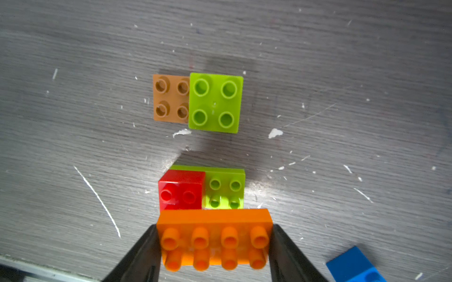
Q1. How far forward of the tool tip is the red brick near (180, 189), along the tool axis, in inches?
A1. 0.8 inches

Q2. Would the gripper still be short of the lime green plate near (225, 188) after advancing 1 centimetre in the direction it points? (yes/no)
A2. yes

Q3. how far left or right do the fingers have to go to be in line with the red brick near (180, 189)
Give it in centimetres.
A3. left by 2.8 centimetres

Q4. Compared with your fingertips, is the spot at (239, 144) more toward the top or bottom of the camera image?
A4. top

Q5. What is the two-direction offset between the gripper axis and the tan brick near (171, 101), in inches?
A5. left by 1.4 inches, then up by 2.4 inches

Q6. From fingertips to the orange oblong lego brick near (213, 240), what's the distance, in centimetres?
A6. 0.9 centimetres

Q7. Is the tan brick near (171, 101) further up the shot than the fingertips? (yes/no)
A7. yes

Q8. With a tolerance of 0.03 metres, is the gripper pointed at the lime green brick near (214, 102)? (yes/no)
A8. no

